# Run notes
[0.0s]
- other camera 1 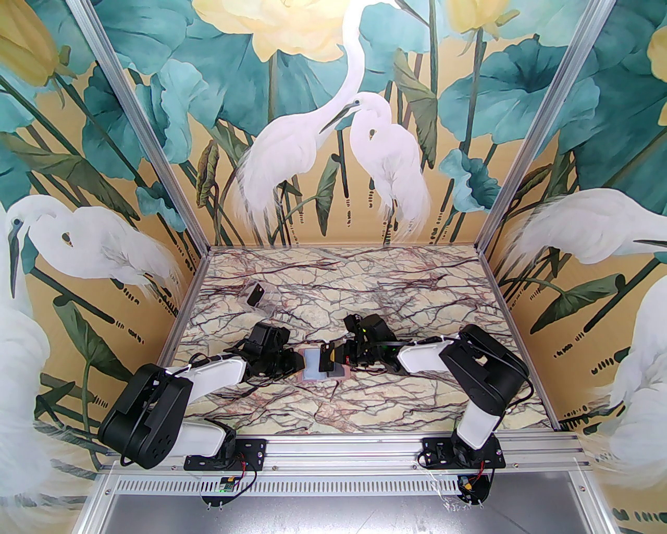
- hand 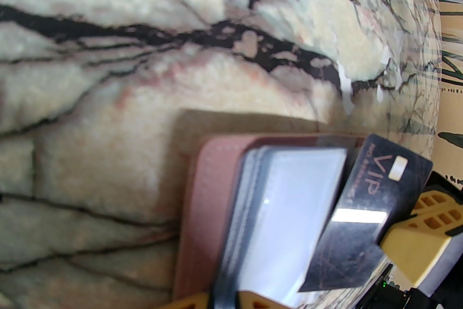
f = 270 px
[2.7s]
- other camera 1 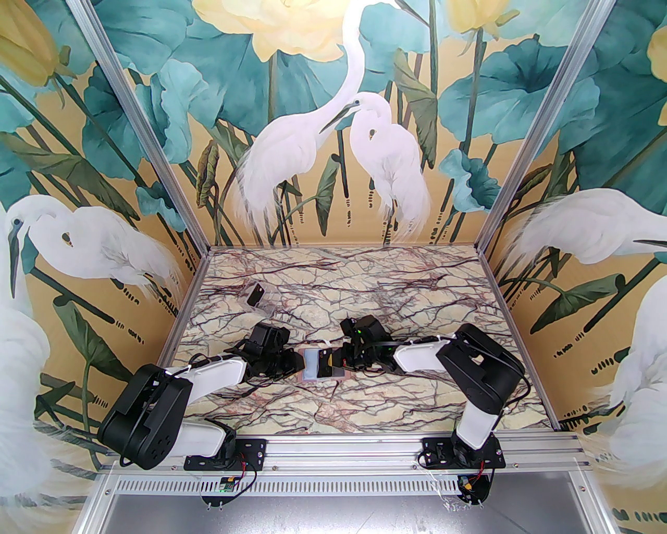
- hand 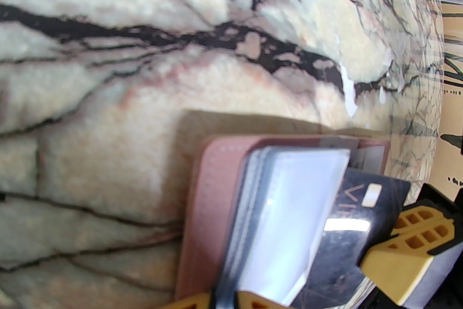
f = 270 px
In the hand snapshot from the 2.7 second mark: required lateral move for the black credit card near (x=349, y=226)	Right
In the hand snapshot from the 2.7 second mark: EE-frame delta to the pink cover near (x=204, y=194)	Left: 0.0cm; up: 4.4cm; back: 0.1cm
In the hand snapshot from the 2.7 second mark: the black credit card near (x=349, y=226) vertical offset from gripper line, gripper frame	Up: 0.6cm
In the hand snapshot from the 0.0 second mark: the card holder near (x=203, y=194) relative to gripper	Left: 0.0cm; up: 4.4cm; back: 0.1cm
